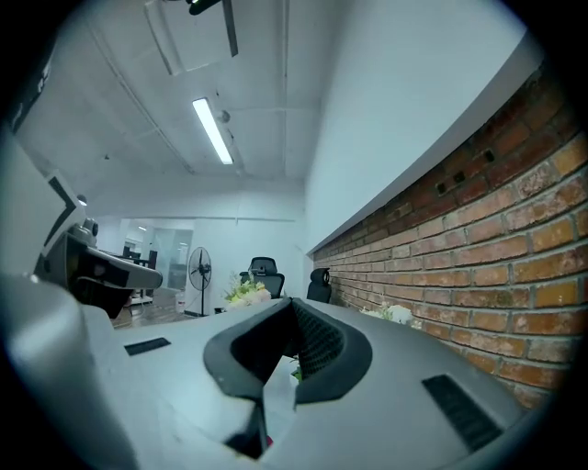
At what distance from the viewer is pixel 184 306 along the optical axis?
225.6 cm

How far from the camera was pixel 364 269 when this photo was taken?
0.832 meters

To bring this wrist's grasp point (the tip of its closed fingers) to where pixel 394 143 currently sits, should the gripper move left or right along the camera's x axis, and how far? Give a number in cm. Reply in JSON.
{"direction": "right", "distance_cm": 36.2}

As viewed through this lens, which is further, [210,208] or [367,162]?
[210,208]

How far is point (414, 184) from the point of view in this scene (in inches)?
17.36

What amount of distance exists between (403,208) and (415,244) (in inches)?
6.64

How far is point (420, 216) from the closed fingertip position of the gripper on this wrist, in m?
0.598

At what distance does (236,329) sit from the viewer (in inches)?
2.49

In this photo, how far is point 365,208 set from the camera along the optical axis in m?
0.649

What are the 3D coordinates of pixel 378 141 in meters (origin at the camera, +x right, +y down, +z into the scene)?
(0.354, -0.378, 0.468)

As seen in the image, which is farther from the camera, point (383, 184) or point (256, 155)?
point (256, 155)

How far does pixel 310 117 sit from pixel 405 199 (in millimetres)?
1875

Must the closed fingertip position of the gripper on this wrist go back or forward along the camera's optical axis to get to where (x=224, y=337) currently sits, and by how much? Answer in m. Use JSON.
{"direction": "back", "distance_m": 0.052}

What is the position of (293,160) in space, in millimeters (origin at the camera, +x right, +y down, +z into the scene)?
(-14, -1397, 2524)

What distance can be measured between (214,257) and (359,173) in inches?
115.07

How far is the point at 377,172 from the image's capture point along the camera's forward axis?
19.88 inches

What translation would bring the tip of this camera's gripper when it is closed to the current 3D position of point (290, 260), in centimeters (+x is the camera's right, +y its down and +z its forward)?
(-6.1, 50.3, 257.9)

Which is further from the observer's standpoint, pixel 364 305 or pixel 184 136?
pixel 184 136

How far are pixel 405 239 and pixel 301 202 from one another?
8.615 feet

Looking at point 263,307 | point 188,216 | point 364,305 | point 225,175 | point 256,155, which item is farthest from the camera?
point 225,175

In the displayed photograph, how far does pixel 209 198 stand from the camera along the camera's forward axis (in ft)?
9.683

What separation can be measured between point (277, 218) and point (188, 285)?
2.367m

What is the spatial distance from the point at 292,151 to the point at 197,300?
3445 mm

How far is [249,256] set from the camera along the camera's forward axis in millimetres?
2670

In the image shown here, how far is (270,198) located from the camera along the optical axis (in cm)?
301.6

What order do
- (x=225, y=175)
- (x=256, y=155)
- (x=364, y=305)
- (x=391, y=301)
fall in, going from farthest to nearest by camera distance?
(x=225, y=175), (x=256, y=155), (x=364, y=305), (x=391, y=301)

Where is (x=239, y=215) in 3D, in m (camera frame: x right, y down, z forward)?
(-1.191, -0.362, 2.885)
